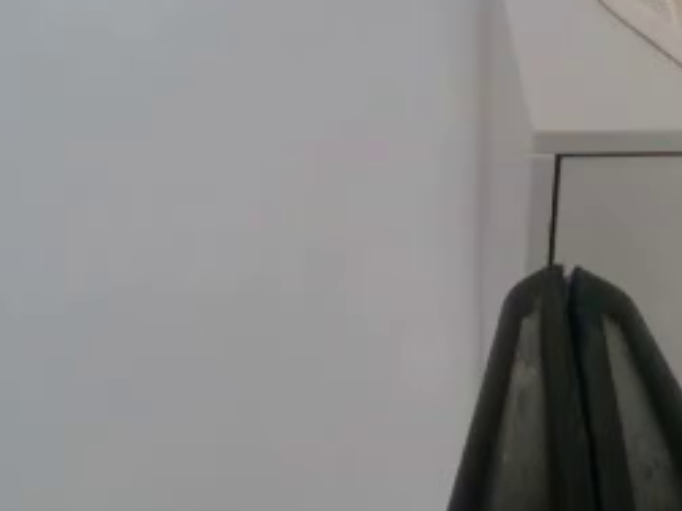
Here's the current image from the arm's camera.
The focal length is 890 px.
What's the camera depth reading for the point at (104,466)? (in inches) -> 28.0 inches
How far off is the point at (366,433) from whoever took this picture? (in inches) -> 26.6 inches
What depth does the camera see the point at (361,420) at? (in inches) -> 26.3 inches
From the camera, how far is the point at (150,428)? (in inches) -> 26.9 inches
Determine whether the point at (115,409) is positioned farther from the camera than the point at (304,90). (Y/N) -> Y
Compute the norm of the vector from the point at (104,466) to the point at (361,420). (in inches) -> 8.0 inches
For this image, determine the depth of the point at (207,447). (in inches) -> 27.2 inches
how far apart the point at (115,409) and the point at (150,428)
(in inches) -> 1.2 inches
